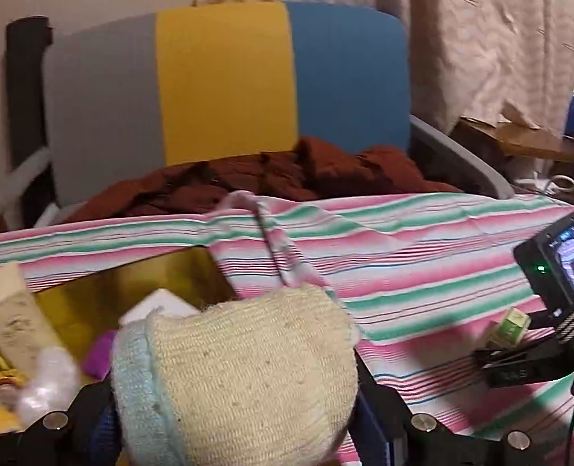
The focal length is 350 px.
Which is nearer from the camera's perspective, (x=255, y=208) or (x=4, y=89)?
(x=255, y=208)

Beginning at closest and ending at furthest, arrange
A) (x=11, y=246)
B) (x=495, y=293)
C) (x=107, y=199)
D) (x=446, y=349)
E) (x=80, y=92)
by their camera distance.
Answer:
(x=446, y=349) → (x=495, y=293) → (x=11, y=246) → (x=107, y=199) → (x=80, y=92)

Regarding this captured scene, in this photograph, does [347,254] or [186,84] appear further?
[186,84]

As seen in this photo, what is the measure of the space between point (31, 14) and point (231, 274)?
126.2cm

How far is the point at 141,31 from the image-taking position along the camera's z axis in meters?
0.82

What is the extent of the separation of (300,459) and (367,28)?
1112 mm

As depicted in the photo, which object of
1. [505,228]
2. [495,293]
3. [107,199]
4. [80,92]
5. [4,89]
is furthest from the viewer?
[4,89]

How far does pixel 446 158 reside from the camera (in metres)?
0.89

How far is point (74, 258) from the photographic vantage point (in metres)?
0.40

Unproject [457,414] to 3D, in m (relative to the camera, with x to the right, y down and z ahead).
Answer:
(0.150, 0.148, 0.246)

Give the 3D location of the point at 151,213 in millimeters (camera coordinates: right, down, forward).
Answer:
(-262, -40, 651)

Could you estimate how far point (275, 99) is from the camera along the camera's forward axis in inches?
36.59

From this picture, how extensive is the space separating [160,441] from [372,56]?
109.3 cm

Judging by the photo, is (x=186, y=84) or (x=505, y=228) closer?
(x=505, y=228)

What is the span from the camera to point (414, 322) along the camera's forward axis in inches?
13.30

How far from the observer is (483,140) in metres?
0.93

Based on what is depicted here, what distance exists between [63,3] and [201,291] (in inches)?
47.33

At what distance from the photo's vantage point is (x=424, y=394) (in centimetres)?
26.4

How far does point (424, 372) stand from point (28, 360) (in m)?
0.35

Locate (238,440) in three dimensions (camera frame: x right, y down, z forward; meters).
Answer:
(-0.010, 0.047, 0.069)

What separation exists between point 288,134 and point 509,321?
790mm

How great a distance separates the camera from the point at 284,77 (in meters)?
0.92

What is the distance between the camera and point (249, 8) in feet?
2.82
